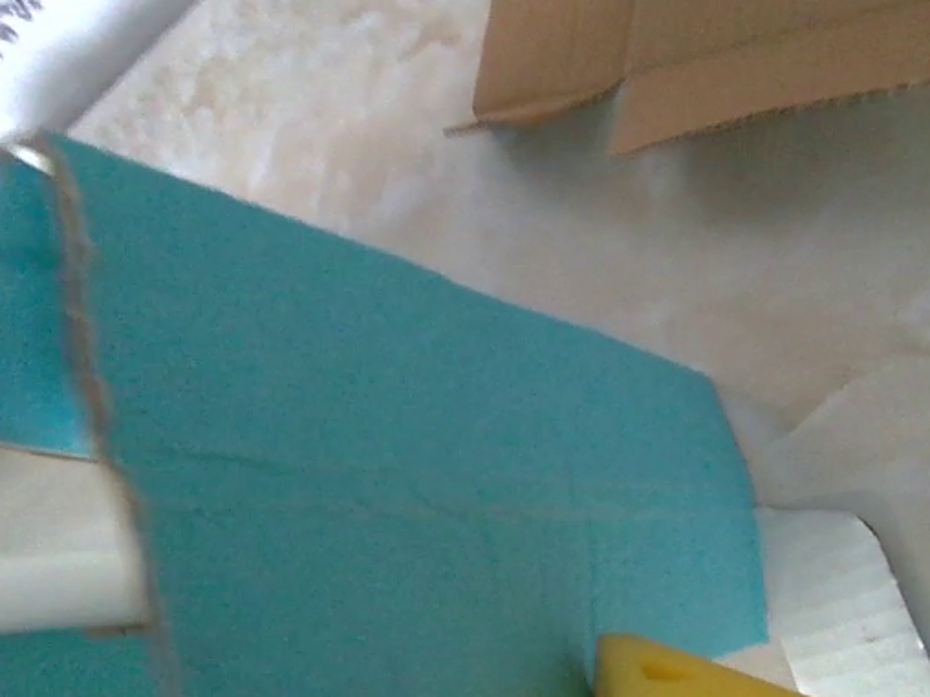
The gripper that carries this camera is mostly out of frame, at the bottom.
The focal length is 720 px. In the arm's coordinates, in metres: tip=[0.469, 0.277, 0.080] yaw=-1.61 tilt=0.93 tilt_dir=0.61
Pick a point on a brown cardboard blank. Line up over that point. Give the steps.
Brown cardboard blank: at (714, 39)
Going straight down, the gripper lands at: (741, 635)
Offset right in the image ≈ 0.007 m (measured parallel to the ground, though from here the point appears left of the landing spot)
Offset up in the image ≈ 0.131 m
Image right, in the arm's axes = (cos(yaw), sin(yaw)) = (cos(-1.61), sin(-1.61)) = (-0.039, -0.999)
Image up, in the arm's axes = (-sin(yaw), cos(yaw)) = (0.999, -0.039)
Move = offset right × image right + offset up × image up = 0.007 × (-0.039, -0.999) + 0.131 × (0.999, -0.039) = (0.131, -0.012) m
Goal = tip + move = (0.469, 0.277) + (0.131, -0.012) = (0.600, 0.265) m
Length of the move = √(0.131² + (-0.012)²) = 0.132 m
Lined up to begin with (within 0.02 m)? 0.132 ≥ 0.02, so no
